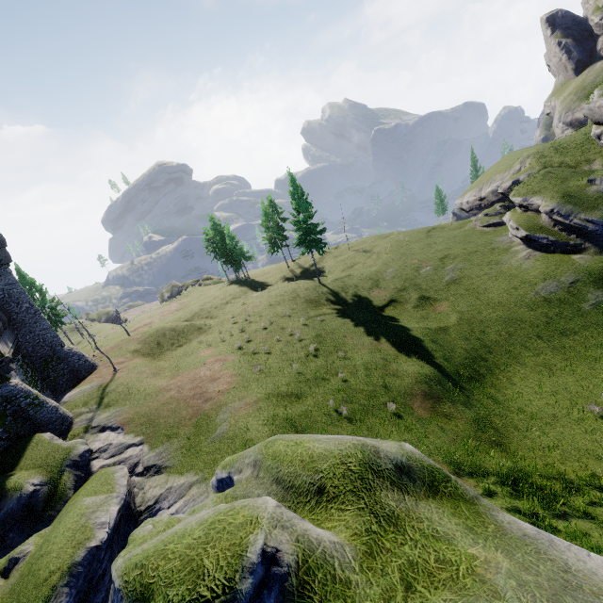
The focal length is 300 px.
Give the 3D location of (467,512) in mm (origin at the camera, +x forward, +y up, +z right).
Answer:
(2941, -2054, 1622)

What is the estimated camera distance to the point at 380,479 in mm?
3109

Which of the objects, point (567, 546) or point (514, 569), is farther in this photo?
point (567, 546)

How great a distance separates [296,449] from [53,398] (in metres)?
34.7

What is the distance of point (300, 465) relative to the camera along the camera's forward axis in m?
3.59

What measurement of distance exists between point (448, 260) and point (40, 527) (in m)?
42.8

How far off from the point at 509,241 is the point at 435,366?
22.0 metres

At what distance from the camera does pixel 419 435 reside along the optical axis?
57.0 ft

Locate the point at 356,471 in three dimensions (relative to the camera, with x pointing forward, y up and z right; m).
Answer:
(3.11, -1.76, 0.57)

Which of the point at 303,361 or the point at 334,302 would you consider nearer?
the point at 303,361

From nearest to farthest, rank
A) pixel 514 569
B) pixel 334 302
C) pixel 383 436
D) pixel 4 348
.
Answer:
pixel 514 569 < pixel 383 436 < pixel 4 348 < pixel 334 302

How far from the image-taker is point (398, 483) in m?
3.13

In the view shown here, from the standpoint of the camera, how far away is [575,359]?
2217 centimetres

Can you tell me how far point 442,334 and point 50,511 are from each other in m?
30.4

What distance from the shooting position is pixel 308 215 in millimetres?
40219

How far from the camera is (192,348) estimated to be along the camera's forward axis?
32188 millimetres

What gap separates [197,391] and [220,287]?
32172 millimetres

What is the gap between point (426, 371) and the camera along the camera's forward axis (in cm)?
2316

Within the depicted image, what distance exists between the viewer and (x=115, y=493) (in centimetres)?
1552

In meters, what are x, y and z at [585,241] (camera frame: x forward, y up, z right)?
(27.95, 5.55, 26.34)

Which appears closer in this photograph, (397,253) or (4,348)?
(4,348)

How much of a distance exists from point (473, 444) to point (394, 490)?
18.6m

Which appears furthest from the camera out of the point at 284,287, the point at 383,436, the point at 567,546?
the point at 284,287
